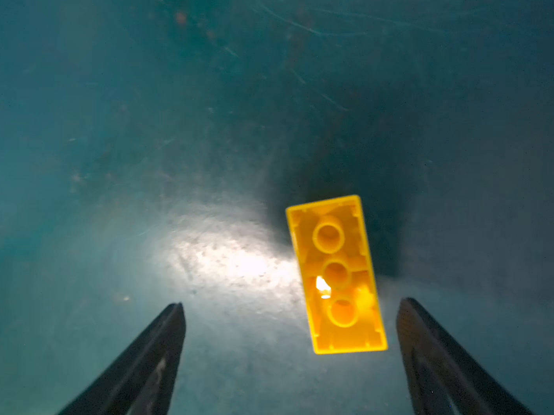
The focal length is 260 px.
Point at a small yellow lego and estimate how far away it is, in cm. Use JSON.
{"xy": [328, 229], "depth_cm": 12.0}
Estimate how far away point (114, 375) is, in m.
0.065
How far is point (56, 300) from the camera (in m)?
0.179
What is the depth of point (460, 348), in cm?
6.9
